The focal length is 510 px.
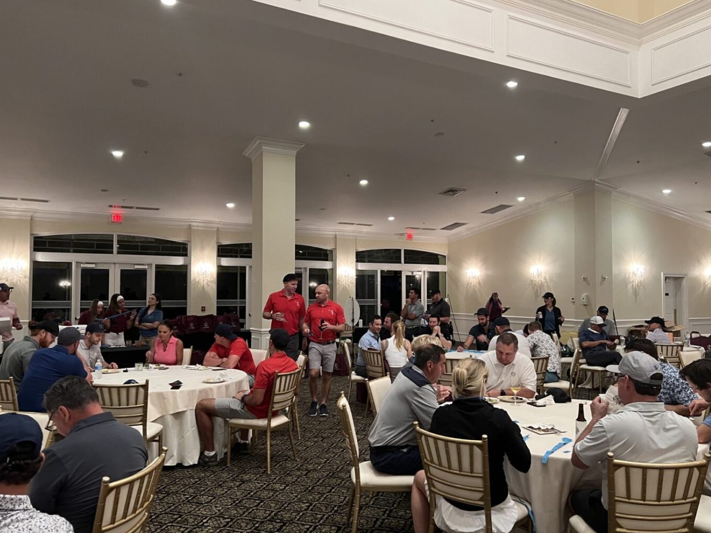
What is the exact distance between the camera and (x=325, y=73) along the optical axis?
5.42 meters

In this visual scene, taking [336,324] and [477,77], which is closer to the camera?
[477,77]

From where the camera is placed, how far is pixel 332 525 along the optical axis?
336 centimetres

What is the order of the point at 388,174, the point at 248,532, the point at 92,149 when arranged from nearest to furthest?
1. the point at 248,532
2. the point at 92,149
3. the point at 388,174

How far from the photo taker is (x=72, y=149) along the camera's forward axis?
7966 millimetres

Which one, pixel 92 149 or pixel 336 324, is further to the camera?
pixel 92 149

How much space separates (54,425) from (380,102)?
5040 mm

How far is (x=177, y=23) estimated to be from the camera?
4455mm

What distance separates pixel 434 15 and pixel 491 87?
1.50 m

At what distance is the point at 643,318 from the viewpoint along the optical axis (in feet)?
38.8

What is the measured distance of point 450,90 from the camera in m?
5.88

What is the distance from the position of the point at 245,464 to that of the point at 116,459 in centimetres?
268

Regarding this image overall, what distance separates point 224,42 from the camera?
189 inches

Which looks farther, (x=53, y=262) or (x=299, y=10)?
(x=53, y=262)

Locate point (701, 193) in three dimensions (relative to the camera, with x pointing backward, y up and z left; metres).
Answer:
(-11.09, 1.61, -7.61)

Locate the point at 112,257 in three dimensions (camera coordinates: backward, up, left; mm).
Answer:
(-13408, 245, 6377)

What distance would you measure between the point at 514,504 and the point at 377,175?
25.7 ft

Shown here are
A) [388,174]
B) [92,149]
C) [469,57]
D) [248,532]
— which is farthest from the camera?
[388,174]

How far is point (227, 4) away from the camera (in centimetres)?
391

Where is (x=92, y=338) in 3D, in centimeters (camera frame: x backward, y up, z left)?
(-541, -76, 279)

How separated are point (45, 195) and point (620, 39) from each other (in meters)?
11.2

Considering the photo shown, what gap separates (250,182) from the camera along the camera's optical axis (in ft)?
33.5

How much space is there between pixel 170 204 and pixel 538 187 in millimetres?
8453
